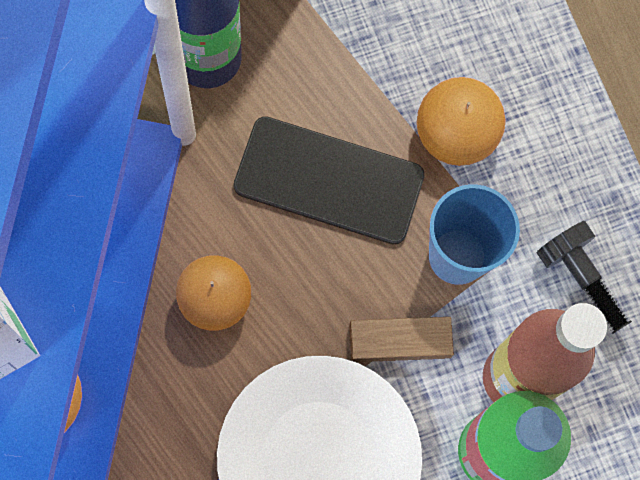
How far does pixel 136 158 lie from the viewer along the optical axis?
1.098m

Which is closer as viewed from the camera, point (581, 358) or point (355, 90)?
point (581, 358)

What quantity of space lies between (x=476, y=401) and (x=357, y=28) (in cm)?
34.2

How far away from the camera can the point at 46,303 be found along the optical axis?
31.88 inches

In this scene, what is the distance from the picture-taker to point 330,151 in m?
1.116

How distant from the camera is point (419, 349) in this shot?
106.5cm

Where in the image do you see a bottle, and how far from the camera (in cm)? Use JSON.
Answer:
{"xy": [546, 352], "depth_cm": 91.0}

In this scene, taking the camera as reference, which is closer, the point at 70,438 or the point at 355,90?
the point at 70,438

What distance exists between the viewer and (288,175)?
1.110 m

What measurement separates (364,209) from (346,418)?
176 millimetres

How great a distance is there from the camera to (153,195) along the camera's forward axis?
109.1 cm

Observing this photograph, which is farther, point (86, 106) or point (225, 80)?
point (225, 80)

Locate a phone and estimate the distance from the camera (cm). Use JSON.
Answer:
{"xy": [329, 180], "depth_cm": 111.0}

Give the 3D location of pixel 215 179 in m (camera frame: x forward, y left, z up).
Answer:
(1.115, 0.089, 0.051)

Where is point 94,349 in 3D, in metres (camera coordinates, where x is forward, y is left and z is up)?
(1.057, 0.182, -0.088)

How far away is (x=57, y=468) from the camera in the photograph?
1.033m

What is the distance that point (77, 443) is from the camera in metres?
1.038

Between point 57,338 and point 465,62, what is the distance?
50.0 centimetres

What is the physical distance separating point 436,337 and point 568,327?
0.221 m
